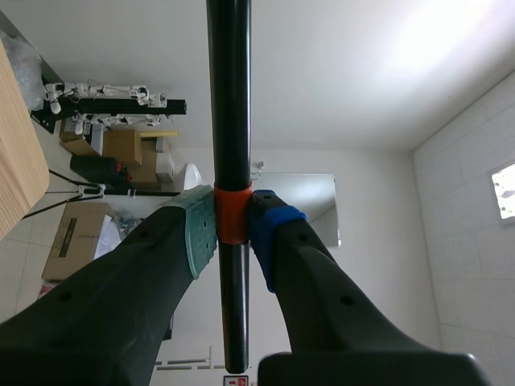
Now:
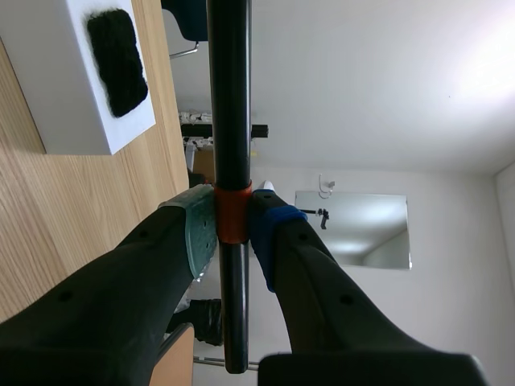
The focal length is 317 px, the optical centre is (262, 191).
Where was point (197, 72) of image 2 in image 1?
[93, 34]
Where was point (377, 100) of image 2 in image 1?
[303, 73]
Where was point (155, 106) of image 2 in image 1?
out of view
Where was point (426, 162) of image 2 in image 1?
[352, 139]
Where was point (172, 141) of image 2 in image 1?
[1, 110]
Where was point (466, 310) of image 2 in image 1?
[390, 281]
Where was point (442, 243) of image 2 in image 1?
[368, 218]
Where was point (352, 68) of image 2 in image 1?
[276, 37]
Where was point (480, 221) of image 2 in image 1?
[401, 195]
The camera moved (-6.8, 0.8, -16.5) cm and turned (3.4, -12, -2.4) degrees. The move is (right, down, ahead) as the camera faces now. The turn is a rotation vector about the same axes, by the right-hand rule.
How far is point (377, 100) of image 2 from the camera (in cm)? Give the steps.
Match in image 1: (303, 73)
Lens distortion: small
With the camera's turn undone = (303, 73) rotated by (-3.4, 12, 2.4) degrees = (377, 92)
Disparity in y = 92 - 100 = -8 px, too small to triangulate
Depth ≈ 193.6 cm
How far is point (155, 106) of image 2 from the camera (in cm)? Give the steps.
Match in image 1: out of view, so can't triangulate
Depth ≈ 57.8 cm
